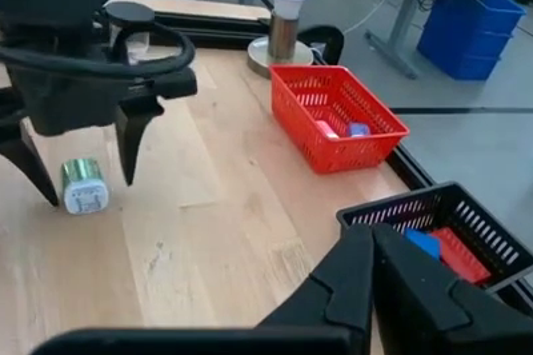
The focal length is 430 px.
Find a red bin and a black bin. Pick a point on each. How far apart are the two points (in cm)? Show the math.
Red bin: at (339, 118), depth ≈ 56.9 cm
Black bin: at (452, 234), depth ≈ 43.2 cm
Offset across the image ≈ 17.1 cm
Depth offset = 56.9 - 43.2 = 13.7 cm
Total distance = √(offset across the image² + depth offset²) = √(17.1² + 13.7²) = 21.9 cm
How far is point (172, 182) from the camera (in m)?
0.397
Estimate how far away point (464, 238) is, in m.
0.425
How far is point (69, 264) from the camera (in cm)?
30.5
